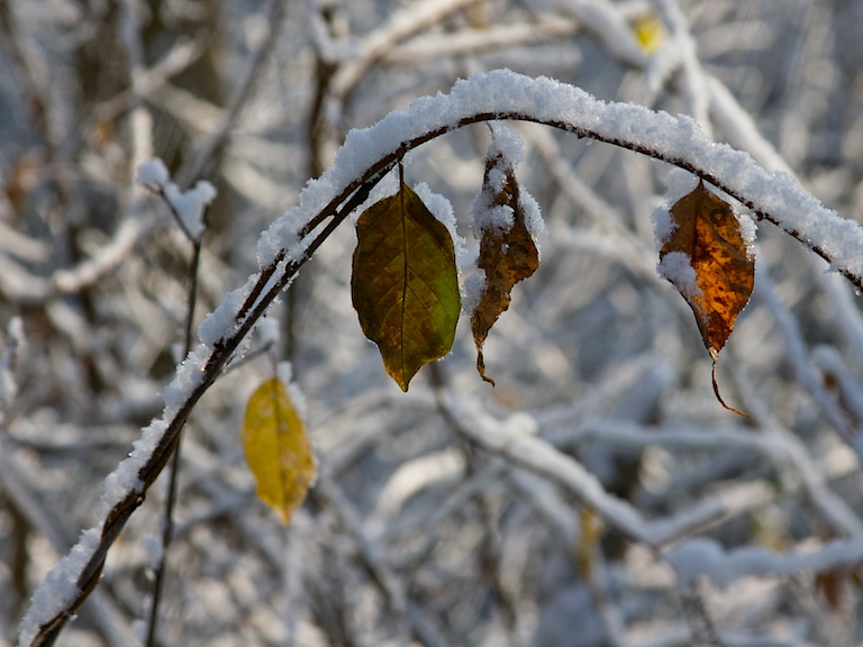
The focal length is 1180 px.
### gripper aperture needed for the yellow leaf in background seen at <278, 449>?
The yellow leaf in background seen at <278, 449> measures 24 millimeters across.

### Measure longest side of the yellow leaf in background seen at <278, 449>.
The longest measurement of the yellow leaf in background seen at <278, 449> is around 54 millimeters.

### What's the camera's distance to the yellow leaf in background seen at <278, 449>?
The depth of the yellow leaf in background seen at <278, 449> is 445 millimeters.

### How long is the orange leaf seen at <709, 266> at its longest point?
At its longest, the orange leaf seen at <709, 266> measures roughly 66 millimeters.

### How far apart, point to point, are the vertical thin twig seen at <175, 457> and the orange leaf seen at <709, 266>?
The direct distance between the vertical thin twig seen at <175, 457> and the orange leaf seen at <709, 266> works out to 206 millimeters.

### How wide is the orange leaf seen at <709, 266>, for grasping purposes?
A gripper closing on the orange leaf seen at <709, 266> needs an opening of about 27 millimeters.

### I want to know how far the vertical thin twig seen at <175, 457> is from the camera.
The distance from the camera to the vertical thin twig seen at <175, 457> is 431 millimeters.

